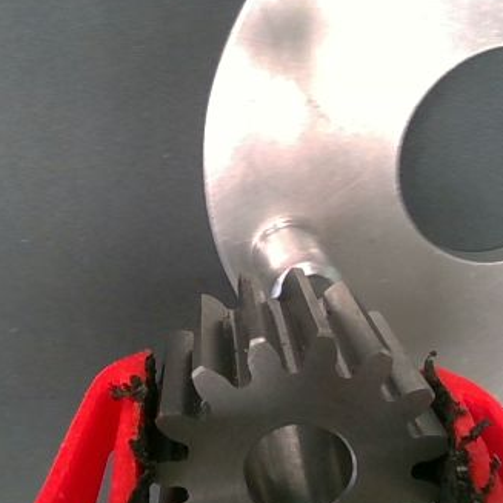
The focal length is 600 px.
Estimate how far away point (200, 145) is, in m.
0.143
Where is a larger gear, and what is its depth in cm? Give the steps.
Pixel: (296, 402)
Opposite edges: (164, 432), (439, 424)
Size in pixels = √((439 − 164)² + (432 − 424)²) = 275 px
Real size ≈ 3.8 cm
Depth = focal length × real size / size in pixels = 600 × 3.8 / 275 = 8.3 cm
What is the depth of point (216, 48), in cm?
13.6
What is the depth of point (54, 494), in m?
0.066
